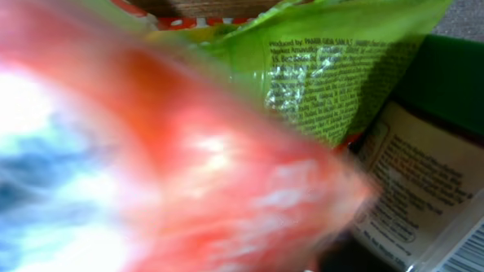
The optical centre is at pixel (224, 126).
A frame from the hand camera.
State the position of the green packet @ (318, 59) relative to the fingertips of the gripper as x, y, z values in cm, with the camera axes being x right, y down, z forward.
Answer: (2.7, -5.3, -2.1)
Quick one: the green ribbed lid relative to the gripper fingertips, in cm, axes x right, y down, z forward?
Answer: (6.9, -4.7, -1.3)
